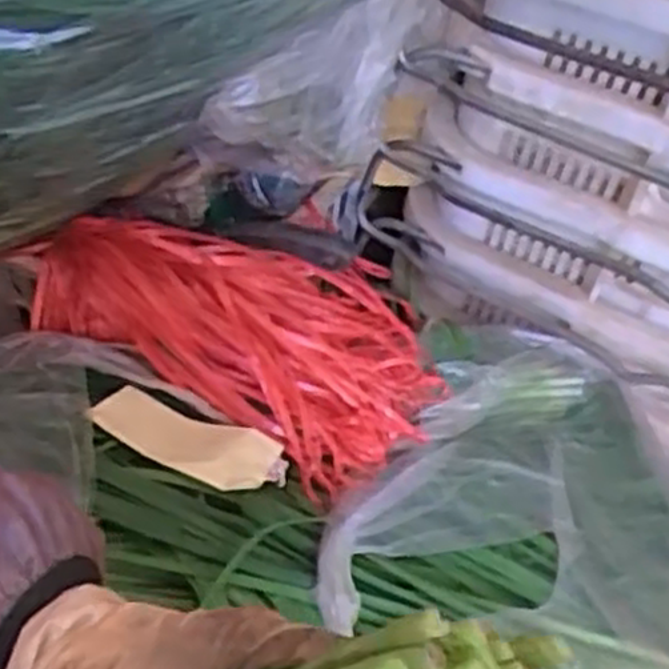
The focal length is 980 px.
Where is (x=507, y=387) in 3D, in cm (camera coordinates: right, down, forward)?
(12.7, 3.9, 74.4)

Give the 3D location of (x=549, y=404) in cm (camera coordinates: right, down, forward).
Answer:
(16.3, 5.4, 76.6)

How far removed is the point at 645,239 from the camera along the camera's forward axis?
0.715 metres

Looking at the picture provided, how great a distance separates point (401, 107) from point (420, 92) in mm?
19

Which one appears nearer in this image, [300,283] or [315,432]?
[315,432]

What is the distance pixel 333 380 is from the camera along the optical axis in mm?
659

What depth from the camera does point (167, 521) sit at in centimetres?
55.2

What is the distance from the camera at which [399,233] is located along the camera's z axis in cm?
82.8

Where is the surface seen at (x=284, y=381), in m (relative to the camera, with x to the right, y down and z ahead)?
(-0.034, 0.032, 0.653)

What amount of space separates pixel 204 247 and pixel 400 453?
19.5 centimetres

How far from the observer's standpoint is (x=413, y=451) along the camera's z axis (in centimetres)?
66.6

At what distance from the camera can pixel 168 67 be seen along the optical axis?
0.611m

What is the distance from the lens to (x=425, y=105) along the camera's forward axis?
0.773 m

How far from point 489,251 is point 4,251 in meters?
0.376

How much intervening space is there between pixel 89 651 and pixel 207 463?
0.960 ft

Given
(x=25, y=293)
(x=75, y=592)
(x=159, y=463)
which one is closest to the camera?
(x=75, y=592)

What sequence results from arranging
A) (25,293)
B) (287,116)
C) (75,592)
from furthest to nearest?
1. (25,293)
2. (287,116)
3. (75,592)

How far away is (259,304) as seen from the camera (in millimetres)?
660

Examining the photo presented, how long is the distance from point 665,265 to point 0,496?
534 mm

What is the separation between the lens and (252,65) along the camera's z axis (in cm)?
65.4

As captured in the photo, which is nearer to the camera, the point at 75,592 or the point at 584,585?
the point at 75,592

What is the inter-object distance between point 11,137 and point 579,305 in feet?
1.450

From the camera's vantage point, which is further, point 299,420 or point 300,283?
point 300,283
